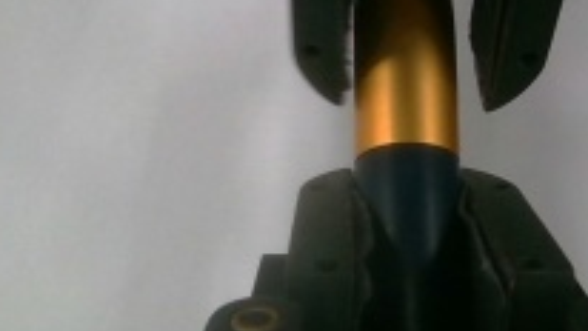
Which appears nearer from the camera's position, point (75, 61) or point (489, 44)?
point (489, 44)

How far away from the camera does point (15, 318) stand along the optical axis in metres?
0.151

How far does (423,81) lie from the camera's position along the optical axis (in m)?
0.088

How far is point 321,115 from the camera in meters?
0.176

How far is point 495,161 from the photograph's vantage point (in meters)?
0.175

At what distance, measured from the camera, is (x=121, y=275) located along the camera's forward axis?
15.6cm

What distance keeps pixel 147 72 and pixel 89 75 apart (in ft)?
0.050

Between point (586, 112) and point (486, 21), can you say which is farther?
point (586, 112)

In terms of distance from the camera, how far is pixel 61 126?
0.169 meters

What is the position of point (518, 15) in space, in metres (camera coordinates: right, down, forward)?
(0.034, -0.023, 0.093)

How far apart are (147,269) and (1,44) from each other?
0.248 ft

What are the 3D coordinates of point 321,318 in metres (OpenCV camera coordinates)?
(0.003, 0.017, 0.070)

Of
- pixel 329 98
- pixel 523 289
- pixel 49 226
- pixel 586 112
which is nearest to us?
pixel 523 289

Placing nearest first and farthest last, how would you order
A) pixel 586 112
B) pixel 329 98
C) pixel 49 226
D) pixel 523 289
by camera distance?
pixel 523 289 → pixel 329 98 → pixel 49 226 → pixel 586 112

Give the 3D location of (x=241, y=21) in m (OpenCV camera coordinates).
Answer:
(-0.015, -0.042, 0.186)

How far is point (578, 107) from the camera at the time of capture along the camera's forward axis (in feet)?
0.602

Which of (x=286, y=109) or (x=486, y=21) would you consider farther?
(x=286, y=109)

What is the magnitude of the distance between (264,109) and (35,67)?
0.063 m

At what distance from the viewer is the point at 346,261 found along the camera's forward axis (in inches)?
2.94

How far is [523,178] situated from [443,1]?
3.75 inches

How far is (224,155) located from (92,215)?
1.44 inches

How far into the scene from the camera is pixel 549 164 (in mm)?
176

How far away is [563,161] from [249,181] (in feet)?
0.300
